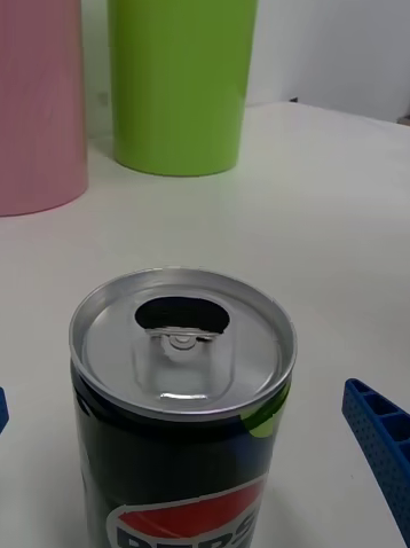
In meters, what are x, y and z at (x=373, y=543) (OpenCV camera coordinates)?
(0.063, 0.100, 0.170)

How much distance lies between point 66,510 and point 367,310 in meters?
0.215

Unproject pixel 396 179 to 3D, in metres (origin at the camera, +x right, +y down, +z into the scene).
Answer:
(0.220, -0.109, 0.527)

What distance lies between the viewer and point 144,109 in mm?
456

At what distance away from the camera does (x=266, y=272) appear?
32.9 cm

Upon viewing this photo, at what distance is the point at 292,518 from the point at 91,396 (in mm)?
123

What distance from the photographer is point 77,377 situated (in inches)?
3.77

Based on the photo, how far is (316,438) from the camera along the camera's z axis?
209 millimetres

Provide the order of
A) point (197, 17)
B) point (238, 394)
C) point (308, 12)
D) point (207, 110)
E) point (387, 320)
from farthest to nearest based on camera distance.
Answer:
point (308, 12) > point (207, 110) > point (197, 17) > point (387, 320) > point (238, 394)

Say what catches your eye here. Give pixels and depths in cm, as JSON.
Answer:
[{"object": "can", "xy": [182, 439], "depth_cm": 8.8}]

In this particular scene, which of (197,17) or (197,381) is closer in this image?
(197,381)

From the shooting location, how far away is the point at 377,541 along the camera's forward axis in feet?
0.562

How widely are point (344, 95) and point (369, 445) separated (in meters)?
1.058

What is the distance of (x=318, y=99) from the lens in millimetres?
976

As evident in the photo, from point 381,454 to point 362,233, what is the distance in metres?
0.301

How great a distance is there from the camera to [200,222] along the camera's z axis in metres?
0.393

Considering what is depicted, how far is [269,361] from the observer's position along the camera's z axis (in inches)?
3.97

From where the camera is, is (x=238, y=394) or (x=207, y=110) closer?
(x=238, y=394)
